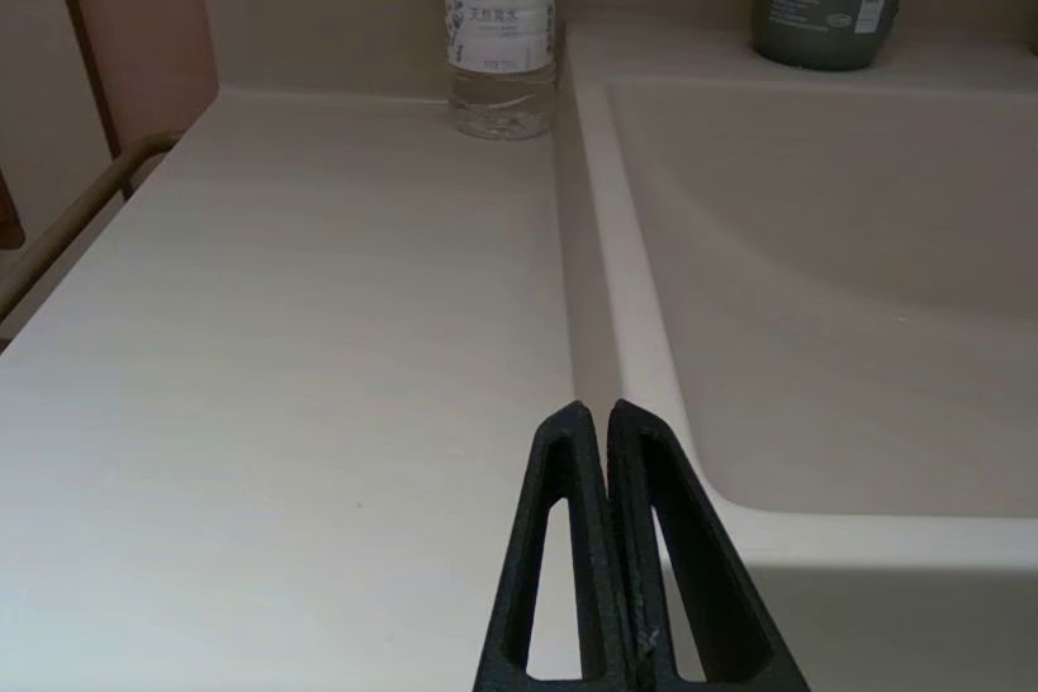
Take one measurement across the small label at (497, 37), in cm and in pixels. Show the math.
Actual size ≈ 6.0 cm
Edges: (449, 37), (553, 37)
Size in the image = 553 - 449 = 104 px
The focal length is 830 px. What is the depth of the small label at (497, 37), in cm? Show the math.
Depth = focal length × actual size / size in the image = 830 × 6.0 / 104 = 47.9 cm
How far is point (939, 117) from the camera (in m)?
0.441
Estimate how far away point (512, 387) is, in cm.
32.4
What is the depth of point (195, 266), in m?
0.372
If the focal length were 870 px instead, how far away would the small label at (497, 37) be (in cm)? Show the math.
Depth = focal length × actual size / size in the image = 870 × 6.0 / 104 = 50.2 cm
